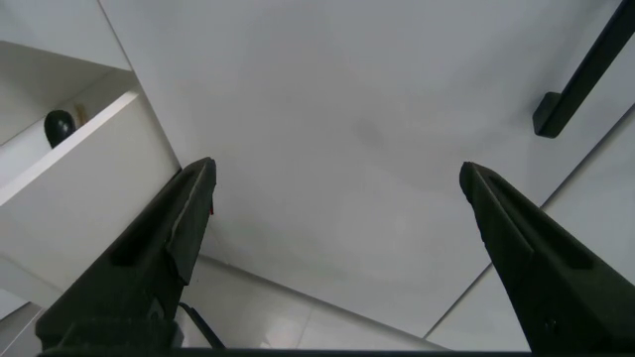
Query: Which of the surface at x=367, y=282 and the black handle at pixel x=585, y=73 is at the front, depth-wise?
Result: The black handle at pixel x=585, y=73 is closer to the camera.
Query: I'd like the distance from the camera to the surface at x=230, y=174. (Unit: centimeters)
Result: 40.8 centimeters from the camera.
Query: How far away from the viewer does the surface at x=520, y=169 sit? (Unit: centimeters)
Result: Around 23.5 centimeters.
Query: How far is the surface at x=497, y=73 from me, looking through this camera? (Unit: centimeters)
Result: It's 19.9 centimeters away.
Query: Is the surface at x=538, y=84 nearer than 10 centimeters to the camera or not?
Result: No
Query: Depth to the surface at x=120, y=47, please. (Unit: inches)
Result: The surface at x=120, y=47 sits about 13.0 inches away.
